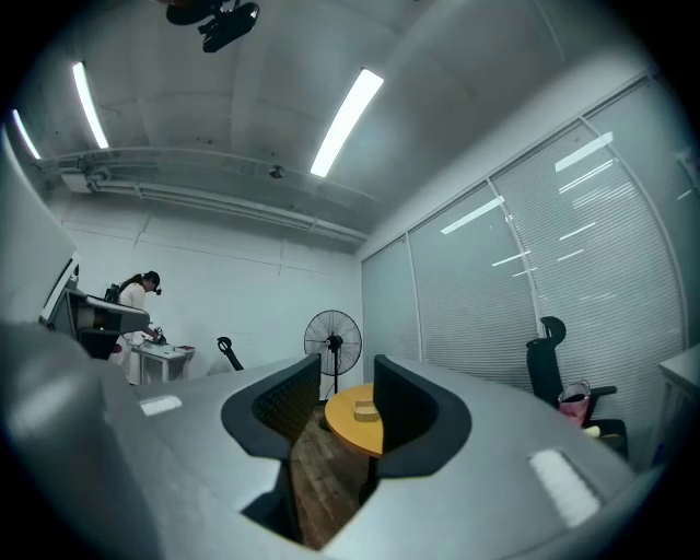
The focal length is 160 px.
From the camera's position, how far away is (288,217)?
2178 millimetres

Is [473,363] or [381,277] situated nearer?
[473,363]

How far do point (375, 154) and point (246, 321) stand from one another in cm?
290.5

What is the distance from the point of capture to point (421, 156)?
177.0 centimetres

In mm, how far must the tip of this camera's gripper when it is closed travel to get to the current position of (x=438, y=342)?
1609

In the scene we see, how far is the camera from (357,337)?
1.811 m

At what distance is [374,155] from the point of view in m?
2.037

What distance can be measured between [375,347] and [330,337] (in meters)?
0.676

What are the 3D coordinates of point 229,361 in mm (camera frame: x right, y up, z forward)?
(-1531, -1070, 1705)

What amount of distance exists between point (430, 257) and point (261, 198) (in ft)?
8.243

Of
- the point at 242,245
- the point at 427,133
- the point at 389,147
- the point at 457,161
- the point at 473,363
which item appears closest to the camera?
the point at 473,363

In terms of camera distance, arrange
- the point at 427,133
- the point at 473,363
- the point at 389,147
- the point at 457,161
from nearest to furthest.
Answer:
the point at 473,363 → the point at 457,161 → the point at 427,133 → the point at 389,147

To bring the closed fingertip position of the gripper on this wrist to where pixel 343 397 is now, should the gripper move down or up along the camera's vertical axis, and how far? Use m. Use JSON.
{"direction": "down", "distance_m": 0.682}

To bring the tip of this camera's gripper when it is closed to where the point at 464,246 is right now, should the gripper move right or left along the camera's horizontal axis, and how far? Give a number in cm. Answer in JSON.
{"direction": "right", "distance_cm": 101.8}

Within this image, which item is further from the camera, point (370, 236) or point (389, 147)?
point (370, 236)

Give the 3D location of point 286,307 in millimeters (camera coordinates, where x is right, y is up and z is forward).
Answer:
(-904, -432, 2256)

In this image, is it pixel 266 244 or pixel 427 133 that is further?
pixel 266 244

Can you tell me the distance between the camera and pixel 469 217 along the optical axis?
1241 mm

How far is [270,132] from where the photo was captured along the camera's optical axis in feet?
5.649

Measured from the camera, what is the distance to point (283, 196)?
7.988ft

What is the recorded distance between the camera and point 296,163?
222.6 cm

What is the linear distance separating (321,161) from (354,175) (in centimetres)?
100.5

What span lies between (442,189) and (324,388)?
9.660 ft

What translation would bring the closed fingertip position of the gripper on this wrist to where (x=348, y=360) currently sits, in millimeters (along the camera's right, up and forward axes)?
(-5, -890, 1663)

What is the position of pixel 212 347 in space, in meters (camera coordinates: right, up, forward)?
(-1.731, -0.884, 1.655)

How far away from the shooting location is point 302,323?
229.6 cm

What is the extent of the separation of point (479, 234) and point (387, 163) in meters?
1.714
